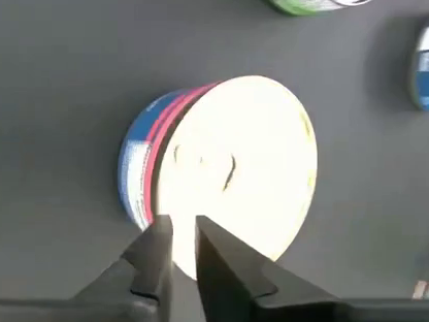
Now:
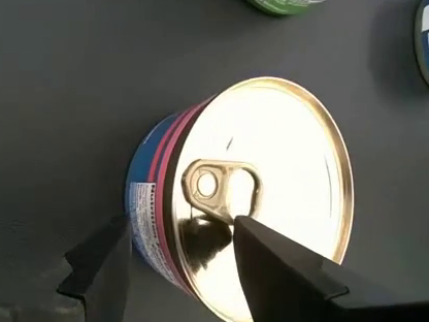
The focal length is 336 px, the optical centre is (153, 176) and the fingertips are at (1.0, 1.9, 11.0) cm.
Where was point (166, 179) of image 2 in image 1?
[159, 151]
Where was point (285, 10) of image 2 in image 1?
[296, 12]
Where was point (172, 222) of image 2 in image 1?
[158, 186]
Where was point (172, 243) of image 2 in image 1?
[154, 201]
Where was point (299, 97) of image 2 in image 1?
[289, 101]
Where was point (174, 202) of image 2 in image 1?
[162, 170]
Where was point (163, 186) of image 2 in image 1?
[155, 156]
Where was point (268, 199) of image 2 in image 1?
[239, 179]
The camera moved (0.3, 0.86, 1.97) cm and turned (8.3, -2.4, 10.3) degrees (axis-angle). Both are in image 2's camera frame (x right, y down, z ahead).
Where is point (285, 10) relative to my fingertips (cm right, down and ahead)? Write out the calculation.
Same point in image 1: (296, 12)
Lens distortion: small
Corrected for the turn = (296, 12) rotated by (-8.3, 2.4, -10.3) degrees = (277, 44)
Parallax in y = 44 - 10 = 34 px
Pixels from centre = 44 - 176 = -132 px
Depth = (focal length · move down - pixels from centre · move ahead) / parallax = (336 · 0.86 - (-132) · 1.97) / 34 = (288.96 - (-260.04)) / 34 = 549 / 34 = 16.1 cm
Right of the camera = (x - centre x) · depth / focal length = (285 - 153) · 16.1 / 336 = 6.3 cm
Down from the camera = (y - centre y) · depth / focal length = (10 - 176) · 16.1 / 336 = -8.0 cm
Offset = (right, down, depth) - fingertips = (6.3, -8.0, 16.1) - (1.0, 1.9, 11.0) = (5.3, -9.9, 5.1) cm
Would closing now pinch that exact spot? no
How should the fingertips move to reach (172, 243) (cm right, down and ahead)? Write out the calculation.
Same point in image 1: (154, 201)
Lens distortion: small
Corrected for the turn = (154, 201) rotated by (-8.3, 2.4, -10.3) degrees = (177, 249)
Parallax in y = 249 - 243 = 6 px, too small to triangulate
Depth by eye ≈ 9.8 cm
Right of the camera = (x - centre x) · depth / focal length = (172 - 153) · 9.8 / 336 = 0.6 cm
Down from the camera = (y - centre y) · depth / focal length = (243 - 176) · 9.8 / 336 = 2.0 cm
Offset = (right, down, depth) - fingertips = (0.6, 2.0, 9.8) - (1.0, 1.9, 11.0) = (-0.4, 0.1, -1.2) cm
Would closing now pinch that exact spot? yes
